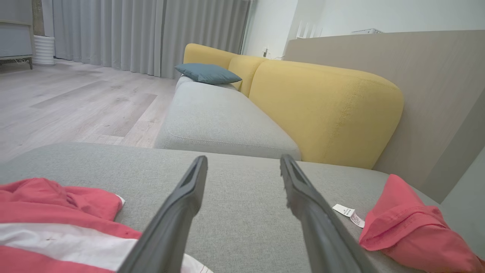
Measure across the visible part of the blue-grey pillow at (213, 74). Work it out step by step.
Physical span ≈ 58.5 cm
Endpoints: (177, 70), (239, 77)
Apparent span = √((239 - 177)² + (77 - 70)²) = 62 px
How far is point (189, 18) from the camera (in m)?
3.11
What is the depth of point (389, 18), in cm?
108.9
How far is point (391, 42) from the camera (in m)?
0.81
